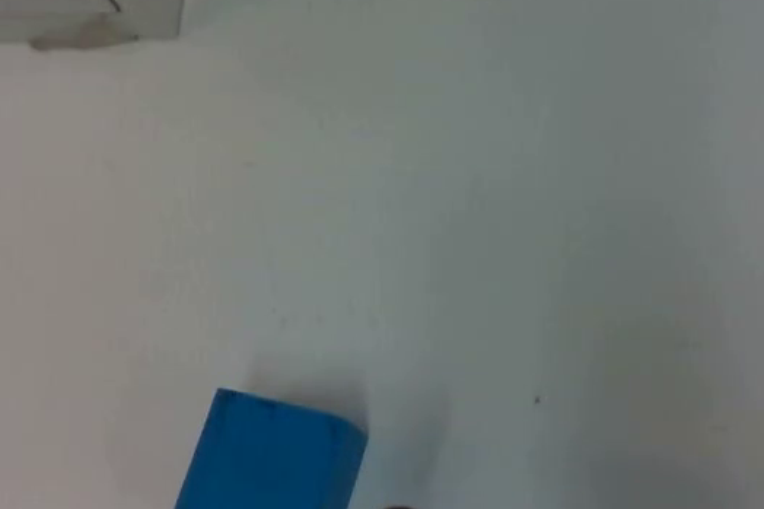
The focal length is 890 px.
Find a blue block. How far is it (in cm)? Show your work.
Location: (271, 473)
Edges: (196, 453), (350, 495)
Span in the image = √((350 - 196)² + (495 - 453)²) = 160 px
Real span ≈ 6.0 cm
Distance from the camera = focal length · real span / span in the image = 890 · 6.0 / 160 = 33.4 cm
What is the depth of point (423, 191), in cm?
38.5
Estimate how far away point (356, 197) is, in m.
0.39
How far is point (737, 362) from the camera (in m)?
0.35
